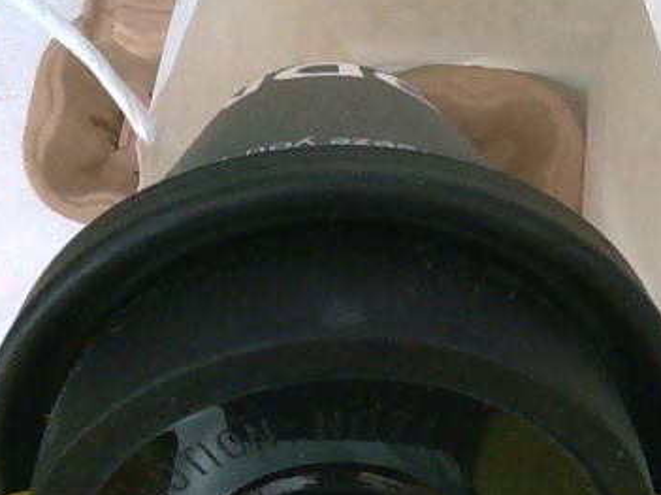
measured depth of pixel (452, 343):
0.065 m.
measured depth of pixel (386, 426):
0.071 m.
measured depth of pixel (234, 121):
0.116 m.
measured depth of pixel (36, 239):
0.455 m.
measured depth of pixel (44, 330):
0.080 m.
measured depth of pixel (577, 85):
0.354 m.
